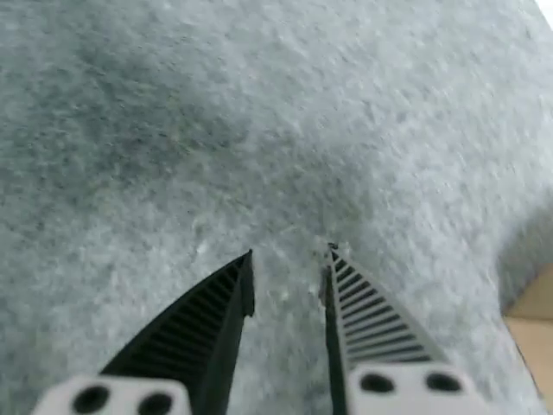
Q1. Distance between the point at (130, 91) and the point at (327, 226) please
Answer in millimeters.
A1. 119 mm

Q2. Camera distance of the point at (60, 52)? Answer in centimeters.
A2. 17.1 cm

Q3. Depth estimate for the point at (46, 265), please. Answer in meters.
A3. 0.153 m

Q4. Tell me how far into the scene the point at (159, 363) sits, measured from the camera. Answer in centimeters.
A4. 8.5 cm

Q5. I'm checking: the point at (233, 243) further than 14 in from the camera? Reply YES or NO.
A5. NO

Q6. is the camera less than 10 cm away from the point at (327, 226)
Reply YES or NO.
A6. NO

